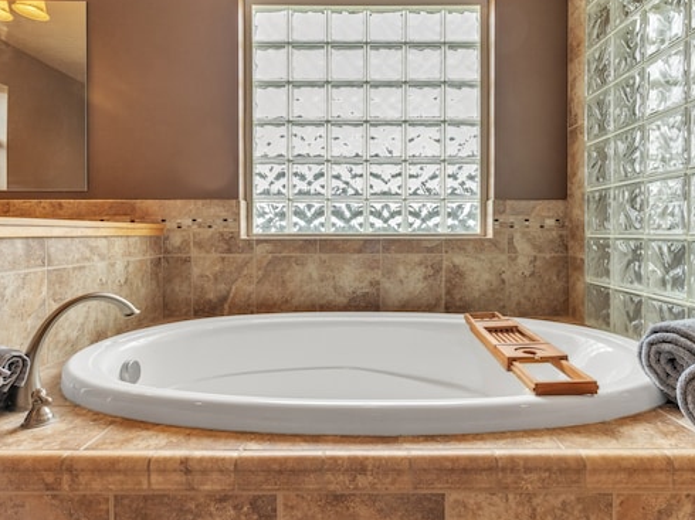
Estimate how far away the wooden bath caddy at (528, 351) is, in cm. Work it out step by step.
Edge pixels: (476, 312), (576, 395)
Physical size ≈ 35.5 cm
Size in the image = √((576 - 476)² + (395 - 312)²) = 130 px
Focal length ≈ 440 px
Distance from the camera = focal length × physical size / size in the image = 440 × 35.5 / 130 = 120.2 cm
